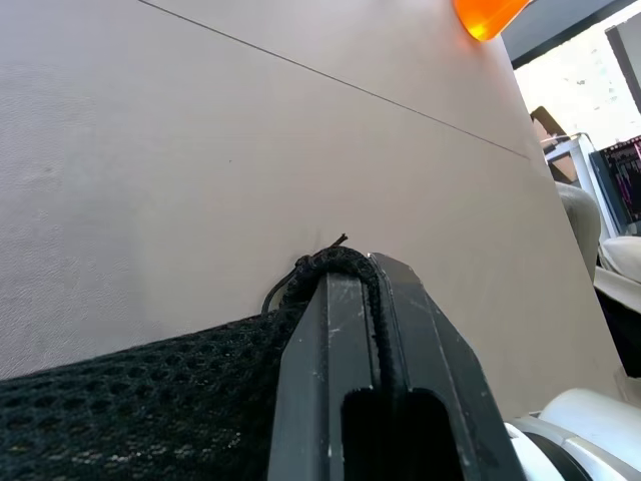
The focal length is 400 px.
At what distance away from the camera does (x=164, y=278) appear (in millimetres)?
146

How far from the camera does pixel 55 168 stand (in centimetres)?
13.2

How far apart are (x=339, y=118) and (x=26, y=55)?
0.170 metres

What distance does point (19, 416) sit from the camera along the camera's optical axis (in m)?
0.061

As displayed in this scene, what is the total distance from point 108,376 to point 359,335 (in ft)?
0.143

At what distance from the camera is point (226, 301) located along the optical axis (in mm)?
160

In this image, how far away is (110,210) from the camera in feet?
0.462

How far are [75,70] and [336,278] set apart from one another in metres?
0.138

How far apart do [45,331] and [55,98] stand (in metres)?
0.082

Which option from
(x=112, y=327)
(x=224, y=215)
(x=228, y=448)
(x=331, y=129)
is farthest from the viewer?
(x=331, y=129)

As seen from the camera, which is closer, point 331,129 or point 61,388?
point 61,388

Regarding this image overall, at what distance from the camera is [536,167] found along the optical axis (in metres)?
0.578

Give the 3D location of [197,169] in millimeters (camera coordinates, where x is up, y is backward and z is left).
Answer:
(31, -171, 53)

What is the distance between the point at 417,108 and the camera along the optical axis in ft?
1.152

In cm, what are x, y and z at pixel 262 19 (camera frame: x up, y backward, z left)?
(13.6, -23.9, 3.5)

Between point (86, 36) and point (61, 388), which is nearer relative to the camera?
point (61, 388)

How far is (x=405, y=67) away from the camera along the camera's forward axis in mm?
363

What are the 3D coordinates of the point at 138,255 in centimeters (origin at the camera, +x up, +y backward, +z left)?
(-0.5, -14.2, 6.6)

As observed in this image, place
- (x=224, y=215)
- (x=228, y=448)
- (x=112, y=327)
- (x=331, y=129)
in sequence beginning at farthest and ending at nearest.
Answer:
(x=331, y=129), (x=224, y=215), (x=112, y=327), (x=228, y=448)

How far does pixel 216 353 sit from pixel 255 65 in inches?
7.49

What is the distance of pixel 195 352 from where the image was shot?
0.075 m

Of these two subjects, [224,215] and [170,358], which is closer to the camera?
[170,358]
